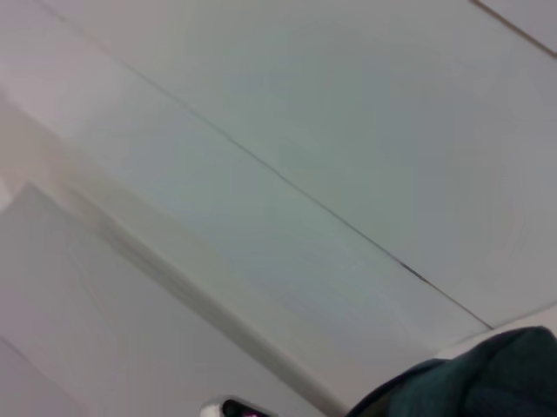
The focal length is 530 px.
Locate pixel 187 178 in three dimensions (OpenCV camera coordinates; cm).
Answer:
(-16.2, -5.4, 88.2)

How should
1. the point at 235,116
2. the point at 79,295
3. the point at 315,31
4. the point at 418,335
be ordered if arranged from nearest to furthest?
1. the point at 315,31
2. the point at 235,116
3. the point at 418,335
4. the point at 79,295

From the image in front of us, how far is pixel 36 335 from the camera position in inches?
51.04

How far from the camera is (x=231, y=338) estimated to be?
132.5 centimetres

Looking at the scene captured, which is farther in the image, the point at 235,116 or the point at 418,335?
the point at 418,335

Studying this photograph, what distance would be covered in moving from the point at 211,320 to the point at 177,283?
0.406 feet

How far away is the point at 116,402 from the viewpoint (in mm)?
1291

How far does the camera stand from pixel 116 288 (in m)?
1.325

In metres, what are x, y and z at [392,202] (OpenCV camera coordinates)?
(0.130, -0.009, 0.638)

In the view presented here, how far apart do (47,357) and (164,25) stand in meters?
0.980

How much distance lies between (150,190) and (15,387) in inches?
26.18

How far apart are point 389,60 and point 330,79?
0.245 ft

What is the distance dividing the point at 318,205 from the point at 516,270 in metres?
0.260

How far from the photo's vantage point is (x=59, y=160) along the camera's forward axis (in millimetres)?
1151

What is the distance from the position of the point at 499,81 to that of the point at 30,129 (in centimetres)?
97.4

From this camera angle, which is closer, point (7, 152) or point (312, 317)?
point (312, 317)

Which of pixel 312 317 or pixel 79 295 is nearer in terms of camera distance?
pixel 312 317

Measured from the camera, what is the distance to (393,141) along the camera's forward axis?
0.565 meters

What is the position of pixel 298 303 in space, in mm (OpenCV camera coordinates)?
(28, 177, 996)

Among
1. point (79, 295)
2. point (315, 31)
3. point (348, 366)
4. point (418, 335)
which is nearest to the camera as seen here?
point (315, 31)

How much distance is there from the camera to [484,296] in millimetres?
673

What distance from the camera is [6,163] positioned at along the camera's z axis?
4.521ft

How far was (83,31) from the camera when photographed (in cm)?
73.5
